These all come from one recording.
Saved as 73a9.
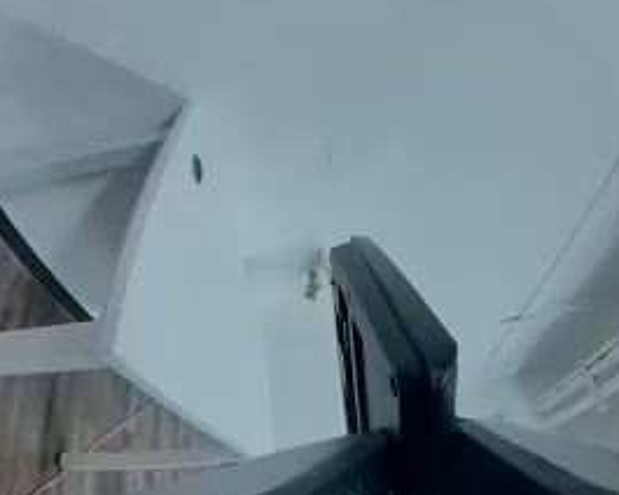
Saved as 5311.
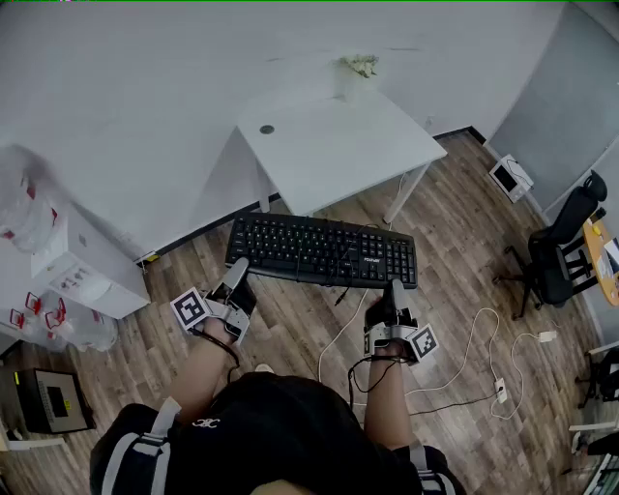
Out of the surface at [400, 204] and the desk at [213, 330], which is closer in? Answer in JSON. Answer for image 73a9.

{"answer": "desk at [213, 330]"}

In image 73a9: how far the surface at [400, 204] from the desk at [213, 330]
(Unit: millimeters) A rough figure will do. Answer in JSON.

{"answer_mm": 711}

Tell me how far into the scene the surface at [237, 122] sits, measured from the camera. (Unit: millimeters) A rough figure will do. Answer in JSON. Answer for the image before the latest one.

{"answer_mm": 923}

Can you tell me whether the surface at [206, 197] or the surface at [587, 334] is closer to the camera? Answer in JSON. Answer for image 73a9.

{"answer": "surface at [206, 197]"}

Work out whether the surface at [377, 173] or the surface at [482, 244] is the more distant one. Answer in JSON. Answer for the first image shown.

{"answer": "surface at [482, 244]"}

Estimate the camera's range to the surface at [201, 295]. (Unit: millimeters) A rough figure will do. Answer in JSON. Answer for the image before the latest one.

{"answer_mm": 794}

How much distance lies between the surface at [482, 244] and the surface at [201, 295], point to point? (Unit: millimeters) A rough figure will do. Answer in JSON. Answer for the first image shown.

{"answer_mm": 1127}

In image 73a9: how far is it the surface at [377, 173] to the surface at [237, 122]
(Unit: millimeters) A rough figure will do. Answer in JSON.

{"answer_mm": 434}

